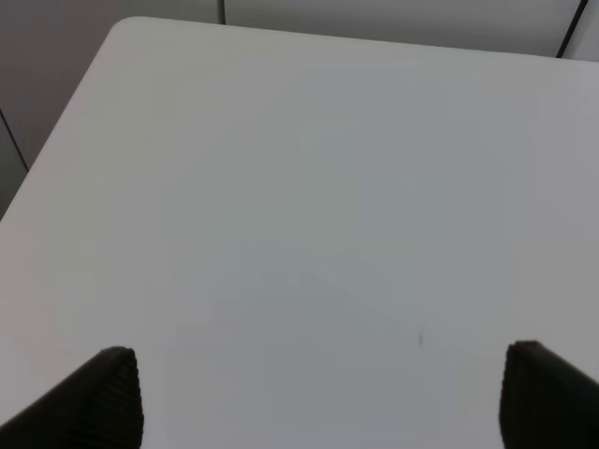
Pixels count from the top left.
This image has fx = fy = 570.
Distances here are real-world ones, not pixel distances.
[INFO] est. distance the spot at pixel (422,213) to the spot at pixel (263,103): 187 mm
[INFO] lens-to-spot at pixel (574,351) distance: 385 mm
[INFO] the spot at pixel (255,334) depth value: 375 mm
